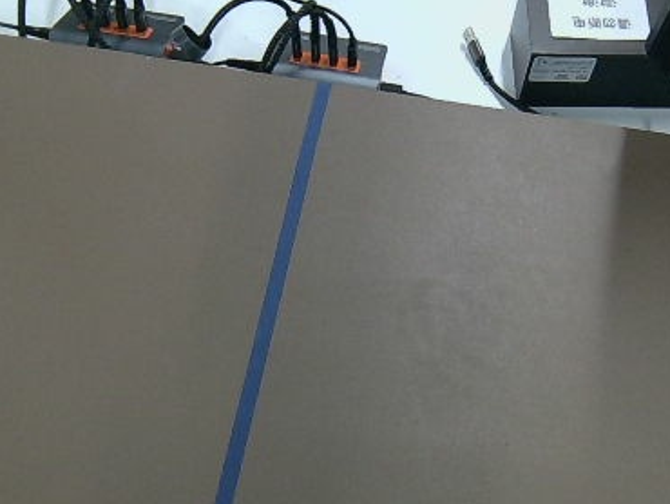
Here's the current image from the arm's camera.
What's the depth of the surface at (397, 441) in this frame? 484 mm
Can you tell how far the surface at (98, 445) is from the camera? 490 mm
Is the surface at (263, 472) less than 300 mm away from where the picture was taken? no
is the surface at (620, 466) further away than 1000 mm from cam no
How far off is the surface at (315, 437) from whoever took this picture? 487 mm
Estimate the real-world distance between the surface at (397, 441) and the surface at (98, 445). 172 mm
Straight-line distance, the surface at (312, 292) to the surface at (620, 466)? 215 mm
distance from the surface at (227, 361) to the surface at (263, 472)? 71 mm
